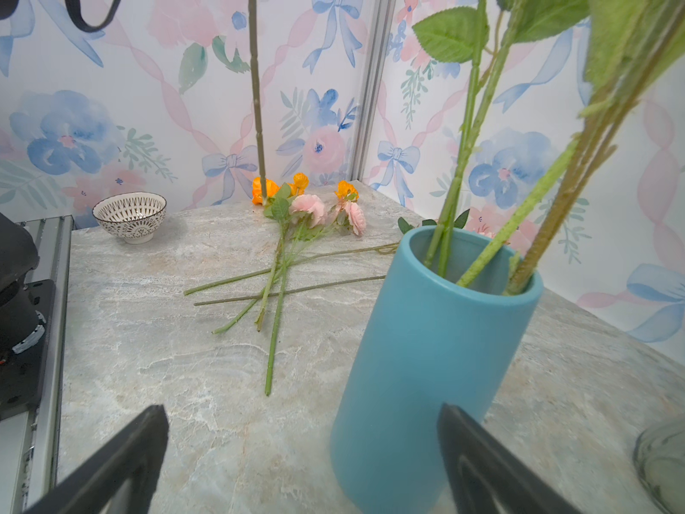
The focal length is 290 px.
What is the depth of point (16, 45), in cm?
43.5
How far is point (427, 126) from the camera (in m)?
0.678
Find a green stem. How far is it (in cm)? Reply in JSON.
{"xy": [275, 334], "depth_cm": 37.5}
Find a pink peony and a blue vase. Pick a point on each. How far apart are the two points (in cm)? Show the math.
Pink peony: at (306, 202), depth ≈ 57.5 cm
Blue vase: at (443, 333), depth ≈ 14.2 cm
Difference across the image ≈ 15.0 cm
Depth difference = 57.5 − 14.2 = 43.3 cm
Total distance = √(difference across the image² + depth difference²) = √(15.0² + 43.3²) = 45.8 cm
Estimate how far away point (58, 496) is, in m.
0.060
